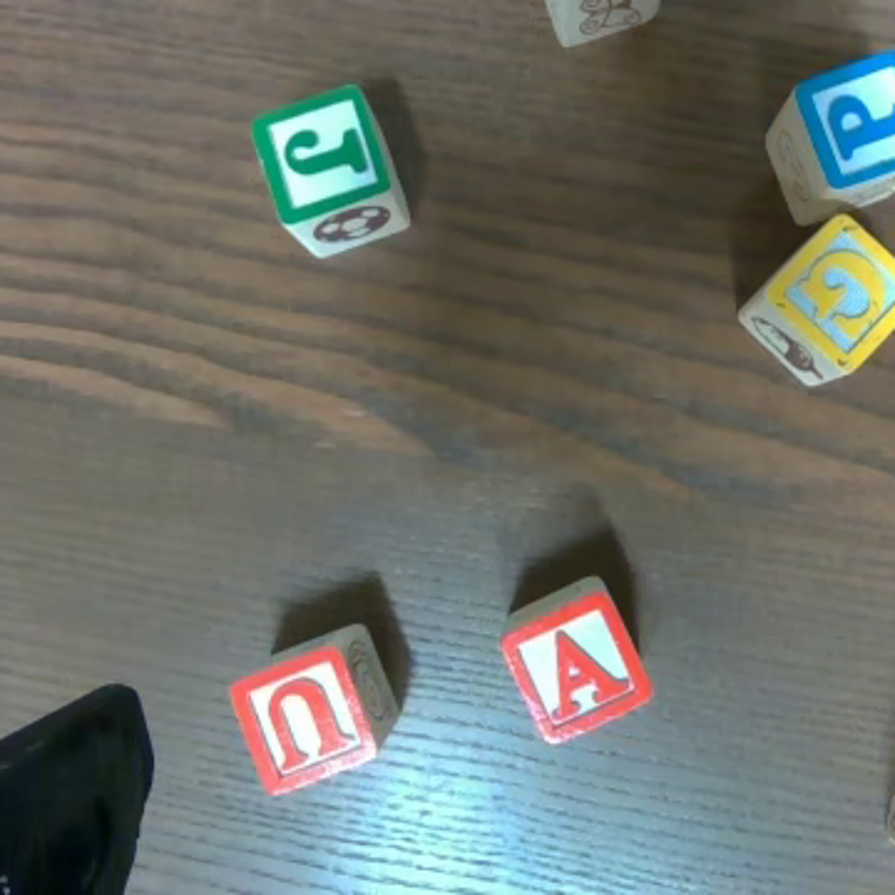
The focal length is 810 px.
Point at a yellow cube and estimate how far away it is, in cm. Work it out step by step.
Location: (831, 294)
Edges: (787, 262), (877, 348)
Apparent span = √((877 - 787)² + (348 - 262)²) = 124 px
Real span ≈ 3.1 cm
Depth = focal length × real span / apparent span = 810 × 3.1 / 124 = 20.2 cm
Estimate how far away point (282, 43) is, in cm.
23.6
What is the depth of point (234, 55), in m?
0.236
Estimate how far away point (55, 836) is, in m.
0.082
